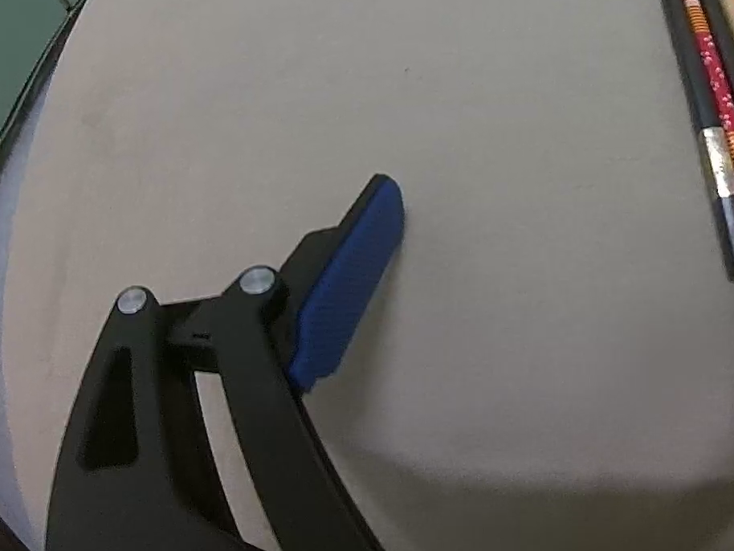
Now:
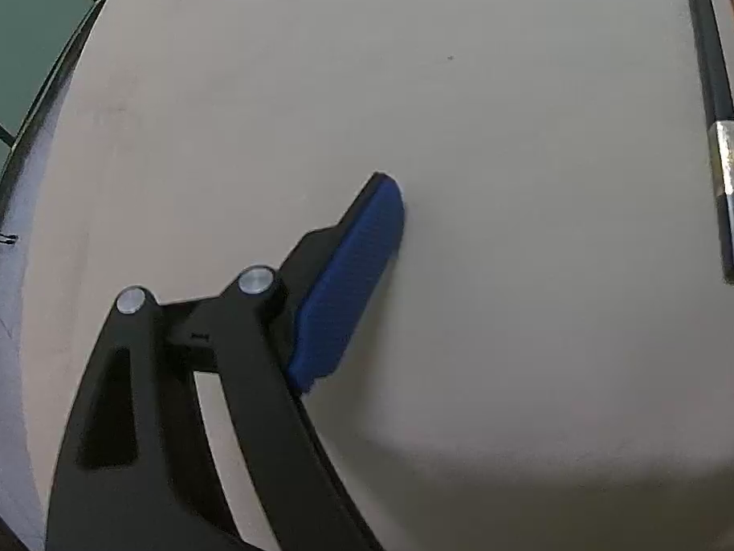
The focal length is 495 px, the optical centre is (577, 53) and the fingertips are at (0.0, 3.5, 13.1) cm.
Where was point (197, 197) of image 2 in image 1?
[185, 206]
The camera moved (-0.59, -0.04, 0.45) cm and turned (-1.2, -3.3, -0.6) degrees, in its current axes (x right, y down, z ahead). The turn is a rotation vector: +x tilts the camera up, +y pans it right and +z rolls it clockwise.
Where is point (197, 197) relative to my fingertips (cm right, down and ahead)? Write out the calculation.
In image 1: (185, 206)
Lens distortion: too large to triangulate
Depth by eye ~ 11.2 cm
Right of the camera ~ -11.5 cm
Down from the camera ~ 4.4 cm
Offset = (right, down, depth) - fingertips = (-11.5, 4.4, 11.2) - (0.0, 3.5, 13.1) = (-11.5, 0.9, -1.9) cm
Is that point where the fingertips would close? no
